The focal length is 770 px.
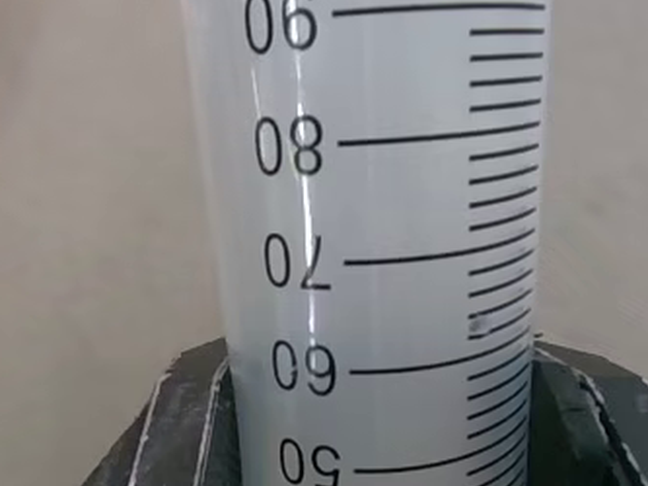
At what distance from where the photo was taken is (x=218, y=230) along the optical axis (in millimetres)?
76

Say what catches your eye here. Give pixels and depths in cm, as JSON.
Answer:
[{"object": "marked barrel", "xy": [386, 212], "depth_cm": 6.6}]

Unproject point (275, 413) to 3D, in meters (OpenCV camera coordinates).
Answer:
(-0.005, 0.016, 0.072)

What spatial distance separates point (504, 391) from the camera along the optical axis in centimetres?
7.2

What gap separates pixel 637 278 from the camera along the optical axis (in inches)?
4.41

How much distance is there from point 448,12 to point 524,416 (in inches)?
1.52

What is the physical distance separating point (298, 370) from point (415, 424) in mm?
12

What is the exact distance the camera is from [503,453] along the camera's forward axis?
7.3 centimetres

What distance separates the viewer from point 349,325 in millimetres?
68

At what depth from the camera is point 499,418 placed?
0.237 feet

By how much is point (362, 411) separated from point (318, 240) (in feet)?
0.053

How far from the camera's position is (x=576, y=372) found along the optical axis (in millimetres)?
76

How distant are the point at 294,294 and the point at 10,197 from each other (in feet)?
0.392

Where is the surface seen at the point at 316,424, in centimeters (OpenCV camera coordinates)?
(-0.1, 1.7, 7.0)

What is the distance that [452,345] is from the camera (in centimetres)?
6.9
